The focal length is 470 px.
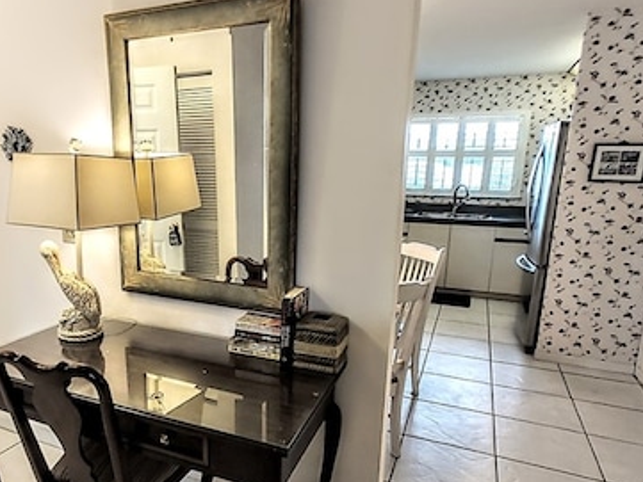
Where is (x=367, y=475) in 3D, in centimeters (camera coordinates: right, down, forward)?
(15, 86, 172)

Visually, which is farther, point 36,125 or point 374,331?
point 36,125

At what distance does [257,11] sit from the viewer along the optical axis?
1544 millimetres

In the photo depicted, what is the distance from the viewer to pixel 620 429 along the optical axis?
112 inches

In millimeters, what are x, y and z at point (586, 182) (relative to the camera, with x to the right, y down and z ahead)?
(1752, -383, 3537)

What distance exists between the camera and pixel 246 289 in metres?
1.73

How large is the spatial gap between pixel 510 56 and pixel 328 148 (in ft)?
12.3

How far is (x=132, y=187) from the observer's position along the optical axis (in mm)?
1602

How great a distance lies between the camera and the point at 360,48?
1512 mm

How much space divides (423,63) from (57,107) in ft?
12.9

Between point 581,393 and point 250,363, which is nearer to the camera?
point 250,363

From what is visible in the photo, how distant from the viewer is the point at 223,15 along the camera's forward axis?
5.20 feet

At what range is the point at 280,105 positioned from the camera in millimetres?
1561

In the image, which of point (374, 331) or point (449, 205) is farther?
point (449, 205)

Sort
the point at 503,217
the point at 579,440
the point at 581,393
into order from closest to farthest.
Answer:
the point at 579,440
the point at 581,393
the point at 503,217

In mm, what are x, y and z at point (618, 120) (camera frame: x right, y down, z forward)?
(1877, -769, 3430)

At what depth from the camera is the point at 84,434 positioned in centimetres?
138

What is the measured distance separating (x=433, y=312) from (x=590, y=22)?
8.67 feet

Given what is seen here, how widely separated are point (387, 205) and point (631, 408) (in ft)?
8.26

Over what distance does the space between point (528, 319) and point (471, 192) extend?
249 centimetres

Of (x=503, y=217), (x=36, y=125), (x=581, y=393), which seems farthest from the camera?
(x=503, y=217)

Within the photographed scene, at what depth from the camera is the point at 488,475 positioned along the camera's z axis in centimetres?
231

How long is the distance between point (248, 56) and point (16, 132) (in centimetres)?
118
